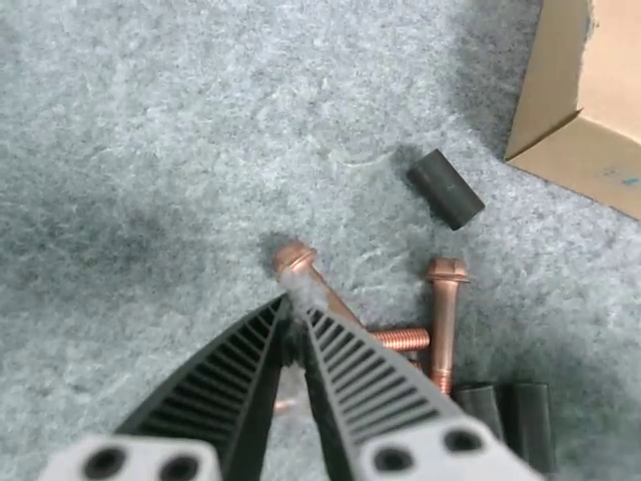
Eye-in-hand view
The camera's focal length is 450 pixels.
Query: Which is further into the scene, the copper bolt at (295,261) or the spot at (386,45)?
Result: the spot at (386,45)
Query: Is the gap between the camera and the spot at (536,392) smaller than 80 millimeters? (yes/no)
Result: no
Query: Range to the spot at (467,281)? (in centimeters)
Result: 18.6 centimeters
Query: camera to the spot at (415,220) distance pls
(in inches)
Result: 7.9 inches
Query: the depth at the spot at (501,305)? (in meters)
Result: 0.198 meters
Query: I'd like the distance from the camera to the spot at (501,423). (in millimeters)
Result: 179 millimeters
